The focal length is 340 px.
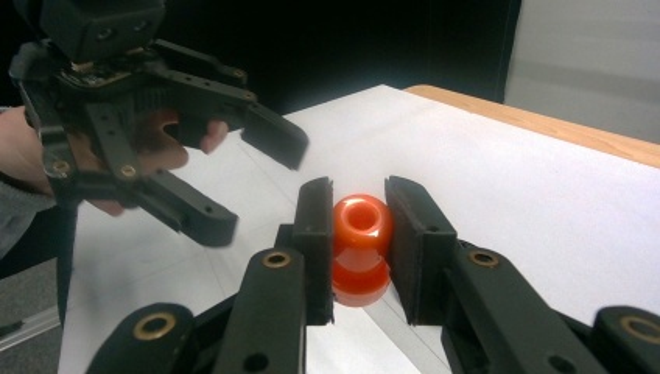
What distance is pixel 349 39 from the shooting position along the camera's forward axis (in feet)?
3.174

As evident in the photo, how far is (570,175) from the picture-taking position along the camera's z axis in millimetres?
323

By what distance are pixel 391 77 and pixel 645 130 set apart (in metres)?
0.990

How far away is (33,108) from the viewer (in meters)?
0.141

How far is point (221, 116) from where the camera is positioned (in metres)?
0.190

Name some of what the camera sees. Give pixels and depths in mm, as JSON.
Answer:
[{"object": "orange stamp", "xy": [360, 248], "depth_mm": 89}]

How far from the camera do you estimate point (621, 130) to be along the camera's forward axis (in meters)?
1.300

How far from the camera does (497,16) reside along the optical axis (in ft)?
4.156

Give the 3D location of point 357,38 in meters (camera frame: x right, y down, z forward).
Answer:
(0.081, -0.433, 0.985)

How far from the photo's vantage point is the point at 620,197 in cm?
28.8

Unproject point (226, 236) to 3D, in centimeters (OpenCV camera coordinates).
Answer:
(-4.4, 2.1, 14.5)

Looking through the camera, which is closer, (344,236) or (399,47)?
(344,236)

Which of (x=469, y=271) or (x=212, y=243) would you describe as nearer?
(x=469, y=271)

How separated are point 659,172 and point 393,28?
0.904 metres

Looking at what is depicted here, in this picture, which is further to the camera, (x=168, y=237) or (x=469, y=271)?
(x=168, y=237)

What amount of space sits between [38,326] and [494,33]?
1915 mm

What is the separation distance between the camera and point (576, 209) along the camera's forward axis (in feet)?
0.926

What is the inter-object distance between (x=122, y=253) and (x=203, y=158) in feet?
0.569
